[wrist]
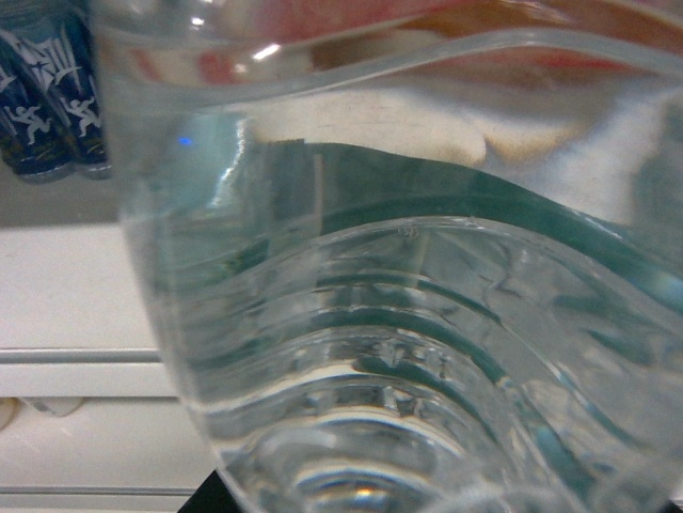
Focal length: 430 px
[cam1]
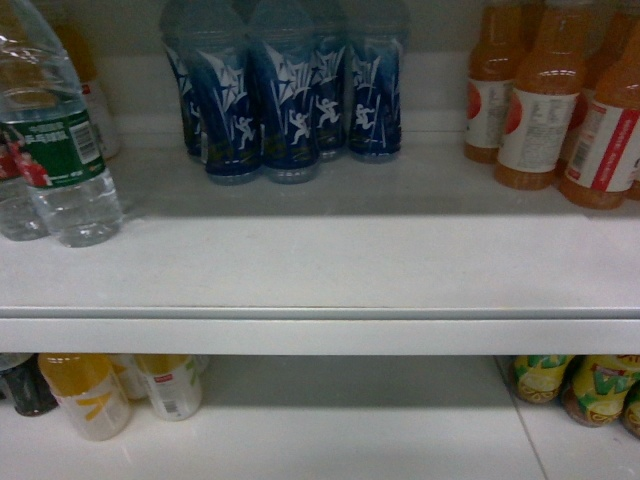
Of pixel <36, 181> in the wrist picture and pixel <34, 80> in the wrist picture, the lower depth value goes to pixel <34, 80> in the wrist picture.
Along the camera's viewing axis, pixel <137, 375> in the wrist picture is 293 millimeters out.
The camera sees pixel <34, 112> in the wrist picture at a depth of 392 millimeters.
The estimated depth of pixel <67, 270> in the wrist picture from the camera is 349 millimeters.
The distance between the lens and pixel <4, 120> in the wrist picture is 389 millimeters.
